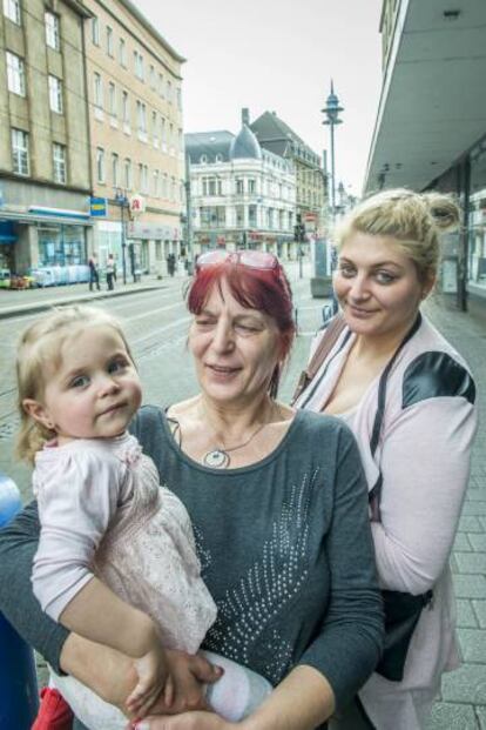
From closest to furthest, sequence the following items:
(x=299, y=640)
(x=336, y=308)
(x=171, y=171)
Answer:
(x=299, y=640), (x=336, y=308), (x=171, y=171)

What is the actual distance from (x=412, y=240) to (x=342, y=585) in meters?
0.93

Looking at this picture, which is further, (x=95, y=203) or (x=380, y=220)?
(x=95, y=203)

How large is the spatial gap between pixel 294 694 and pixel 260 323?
80cm

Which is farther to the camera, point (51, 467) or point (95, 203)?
point (95, 203)

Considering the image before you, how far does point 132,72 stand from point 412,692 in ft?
171

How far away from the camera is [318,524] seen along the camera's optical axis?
146 centimetres

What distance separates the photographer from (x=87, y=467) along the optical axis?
128 cm

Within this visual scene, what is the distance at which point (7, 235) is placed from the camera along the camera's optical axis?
107ft

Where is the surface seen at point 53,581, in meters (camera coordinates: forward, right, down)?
(1.18, -0.34, 0.39)

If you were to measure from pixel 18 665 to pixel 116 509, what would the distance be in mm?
992

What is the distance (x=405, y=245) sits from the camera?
1802 millimetres

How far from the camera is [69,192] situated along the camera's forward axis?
3747cm

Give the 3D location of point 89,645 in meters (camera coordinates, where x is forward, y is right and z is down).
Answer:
(1.28, -0.30, 0.55)

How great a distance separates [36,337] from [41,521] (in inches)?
15.9

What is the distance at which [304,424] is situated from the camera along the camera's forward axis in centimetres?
158

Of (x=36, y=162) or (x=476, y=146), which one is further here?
(x=36, y=162)

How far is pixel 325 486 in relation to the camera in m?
1.48

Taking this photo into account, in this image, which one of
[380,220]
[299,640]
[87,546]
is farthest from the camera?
[380,220]

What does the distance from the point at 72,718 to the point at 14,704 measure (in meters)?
0.50

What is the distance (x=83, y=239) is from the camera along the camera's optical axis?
128 feet

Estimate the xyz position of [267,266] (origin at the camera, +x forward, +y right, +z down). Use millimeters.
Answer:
(1569, 58, -237)

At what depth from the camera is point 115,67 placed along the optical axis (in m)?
44.8
